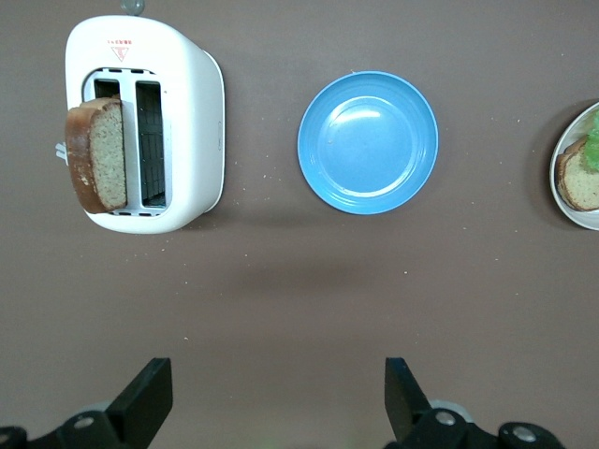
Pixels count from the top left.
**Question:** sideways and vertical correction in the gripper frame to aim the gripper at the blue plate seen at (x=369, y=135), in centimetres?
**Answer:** 10.6 cm to the right, then 16.5 cm up.

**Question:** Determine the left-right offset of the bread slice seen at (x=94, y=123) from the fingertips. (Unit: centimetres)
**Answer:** 17.2 cm to the left.

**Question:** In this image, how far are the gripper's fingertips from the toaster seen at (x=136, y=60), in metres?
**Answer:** Approx. 0.332 m.

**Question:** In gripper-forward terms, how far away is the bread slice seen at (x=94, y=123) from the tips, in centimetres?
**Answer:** Approx. 16.3 cm.

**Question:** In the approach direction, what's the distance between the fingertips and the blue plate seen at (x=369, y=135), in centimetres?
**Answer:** Approx. 37.3 cm.

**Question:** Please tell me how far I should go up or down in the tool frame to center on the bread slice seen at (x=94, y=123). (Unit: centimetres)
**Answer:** 14.0 cm up.

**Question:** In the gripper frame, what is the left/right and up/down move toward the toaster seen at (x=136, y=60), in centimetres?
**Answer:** 15.3 cm to the left, then 21.0 cm up.

